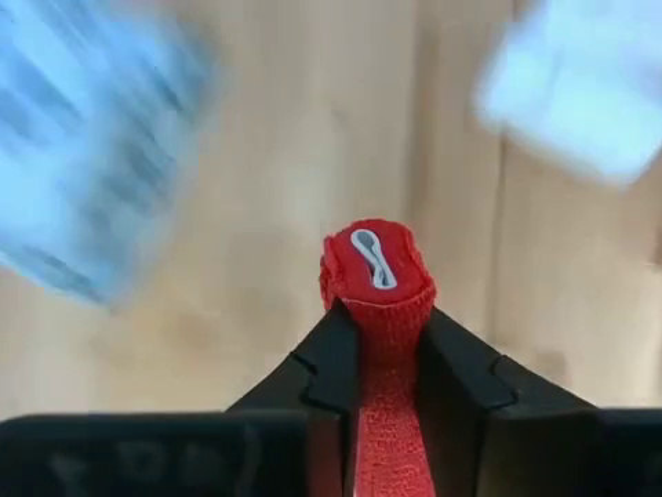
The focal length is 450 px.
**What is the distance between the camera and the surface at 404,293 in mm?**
89 millimeters.

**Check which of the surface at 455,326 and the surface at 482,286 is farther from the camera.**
The surface at 482,286.

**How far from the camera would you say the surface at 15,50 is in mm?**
161 millimeters.

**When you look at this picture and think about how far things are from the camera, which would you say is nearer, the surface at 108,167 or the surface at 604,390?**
The surface at 108,167.

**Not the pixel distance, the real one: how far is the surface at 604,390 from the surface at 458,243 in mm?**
102 millimeters.

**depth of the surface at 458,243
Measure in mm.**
203 millimeters.

